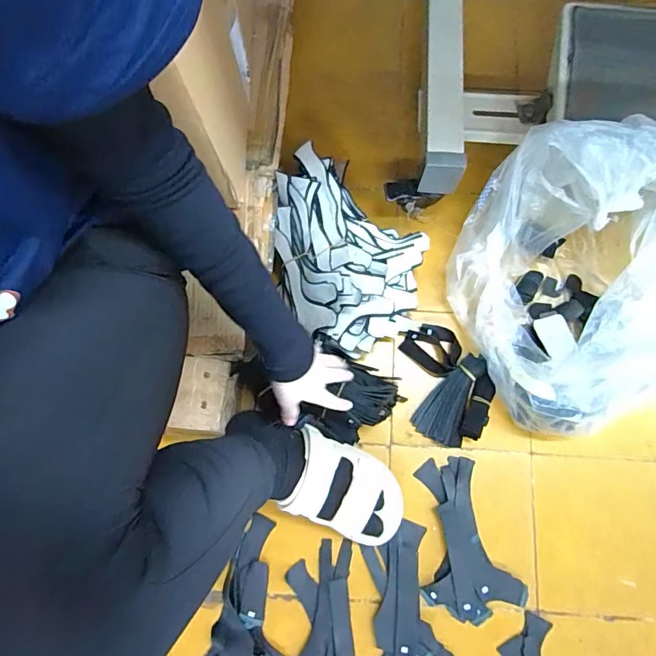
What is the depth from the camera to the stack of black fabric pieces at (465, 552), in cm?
61.7
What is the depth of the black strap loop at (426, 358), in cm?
67.4
